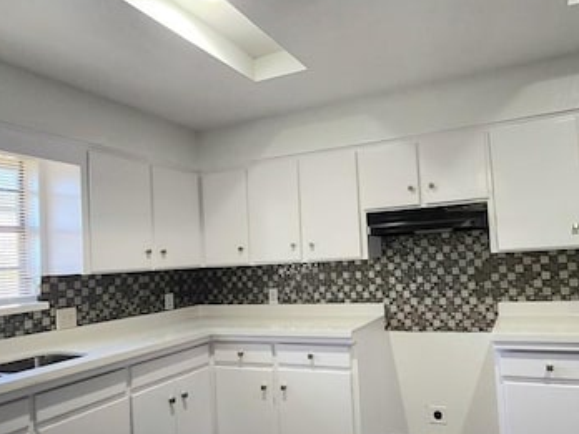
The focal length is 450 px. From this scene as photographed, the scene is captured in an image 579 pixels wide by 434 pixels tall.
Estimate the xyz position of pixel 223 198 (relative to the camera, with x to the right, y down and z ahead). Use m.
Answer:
(-0.46, -0.12, 3.38)

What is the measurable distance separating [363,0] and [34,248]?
2.25 meters

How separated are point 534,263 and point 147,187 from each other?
2508 millimetres

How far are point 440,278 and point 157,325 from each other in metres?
2.04

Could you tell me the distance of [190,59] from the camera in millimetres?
2335

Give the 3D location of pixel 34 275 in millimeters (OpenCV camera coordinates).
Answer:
(-1436, 343, 2728)

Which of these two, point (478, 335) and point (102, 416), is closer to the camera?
point (102, 416)

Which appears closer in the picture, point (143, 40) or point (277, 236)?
point (143, 40)

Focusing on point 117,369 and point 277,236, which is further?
point 277,236

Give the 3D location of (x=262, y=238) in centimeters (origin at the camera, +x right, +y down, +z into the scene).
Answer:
(-18, 16, 318)

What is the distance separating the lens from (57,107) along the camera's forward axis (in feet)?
8.55

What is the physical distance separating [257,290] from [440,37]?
7.33 feet

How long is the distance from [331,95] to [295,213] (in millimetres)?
802

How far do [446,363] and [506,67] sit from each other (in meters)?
1.83

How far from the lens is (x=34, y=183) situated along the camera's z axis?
279 centimetres

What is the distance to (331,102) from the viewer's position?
2.94 metres

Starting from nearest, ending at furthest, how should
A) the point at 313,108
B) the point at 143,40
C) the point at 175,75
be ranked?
the point at 143,40
the point at 175,75
the point at 313,108

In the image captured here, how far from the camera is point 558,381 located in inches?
76.7

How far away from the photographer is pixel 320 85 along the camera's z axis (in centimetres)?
267

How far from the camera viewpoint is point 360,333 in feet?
8.35

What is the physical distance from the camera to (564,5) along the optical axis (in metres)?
1.84

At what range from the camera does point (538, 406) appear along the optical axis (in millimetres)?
1977

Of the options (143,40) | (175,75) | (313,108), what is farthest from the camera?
(313,108)
